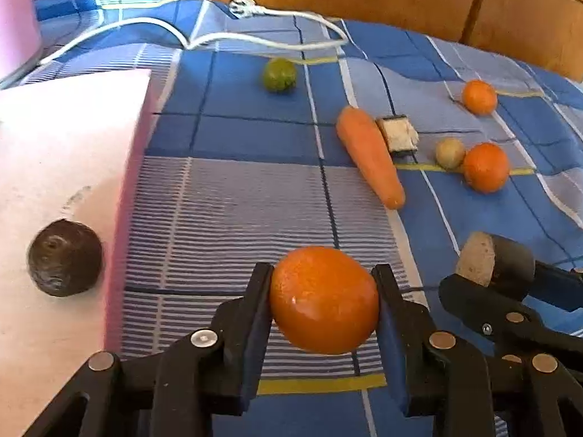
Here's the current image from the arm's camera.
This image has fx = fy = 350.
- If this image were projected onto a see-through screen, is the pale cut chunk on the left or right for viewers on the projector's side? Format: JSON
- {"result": "right"}
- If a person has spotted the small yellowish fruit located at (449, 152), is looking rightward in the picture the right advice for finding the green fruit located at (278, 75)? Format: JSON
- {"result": "no"}
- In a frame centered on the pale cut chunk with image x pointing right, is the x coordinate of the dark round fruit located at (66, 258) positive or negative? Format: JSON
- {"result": "negative"}
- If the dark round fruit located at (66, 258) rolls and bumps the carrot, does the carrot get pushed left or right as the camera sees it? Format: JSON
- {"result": "right"}
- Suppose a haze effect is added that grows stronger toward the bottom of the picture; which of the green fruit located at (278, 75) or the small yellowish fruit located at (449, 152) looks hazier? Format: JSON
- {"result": "the small yellowish fruit"}
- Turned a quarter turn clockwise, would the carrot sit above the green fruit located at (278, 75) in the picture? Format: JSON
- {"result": "no"}
